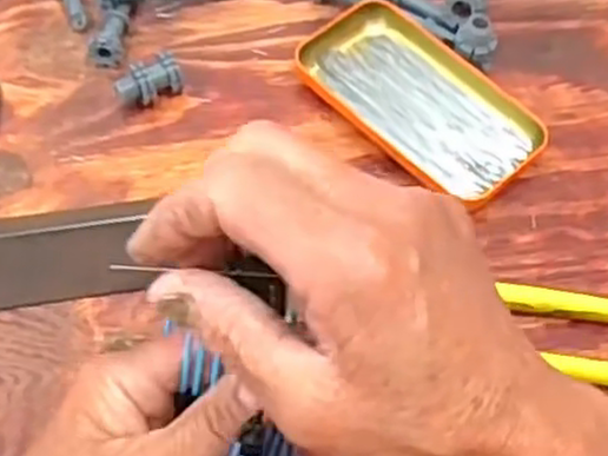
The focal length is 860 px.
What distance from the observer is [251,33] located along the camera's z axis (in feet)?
1.815

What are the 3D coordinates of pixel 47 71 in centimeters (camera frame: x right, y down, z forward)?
(-15.5, -9.5, 53.0)

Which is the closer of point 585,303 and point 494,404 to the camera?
point 494,404

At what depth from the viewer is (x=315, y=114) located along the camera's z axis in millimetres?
517

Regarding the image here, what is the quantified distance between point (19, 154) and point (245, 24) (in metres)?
0.165

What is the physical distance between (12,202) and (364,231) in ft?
0.980

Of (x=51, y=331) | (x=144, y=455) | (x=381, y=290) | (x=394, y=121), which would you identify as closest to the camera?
(x=381, y=290)

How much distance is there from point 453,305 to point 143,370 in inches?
4.76

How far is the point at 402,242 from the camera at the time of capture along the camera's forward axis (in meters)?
0.239

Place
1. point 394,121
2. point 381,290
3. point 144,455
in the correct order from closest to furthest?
1. point 381,290
2. point 144,455
3. point 394,121

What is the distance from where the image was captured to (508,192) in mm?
490

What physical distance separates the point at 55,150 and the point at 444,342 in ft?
1.070

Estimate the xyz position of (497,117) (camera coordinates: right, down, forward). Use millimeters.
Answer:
(114, -65, 507)

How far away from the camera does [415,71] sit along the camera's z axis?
52.8 centimetres

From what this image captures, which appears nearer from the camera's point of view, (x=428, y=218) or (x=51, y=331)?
(x=428, y=218)

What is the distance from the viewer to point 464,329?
0.798 ft

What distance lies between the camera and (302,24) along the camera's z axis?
55.5 cm

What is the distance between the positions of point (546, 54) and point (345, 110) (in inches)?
5.65

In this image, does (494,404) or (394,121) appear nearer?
(494,404)

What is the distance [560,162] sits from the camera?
0.503 meters

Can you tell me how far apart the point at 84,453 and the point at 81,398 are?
0.021m

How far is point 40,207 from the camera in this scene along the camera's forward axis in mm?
473

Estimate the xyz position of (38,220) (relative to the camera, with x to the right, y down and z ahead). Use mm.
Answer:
(-144, -4, 469)
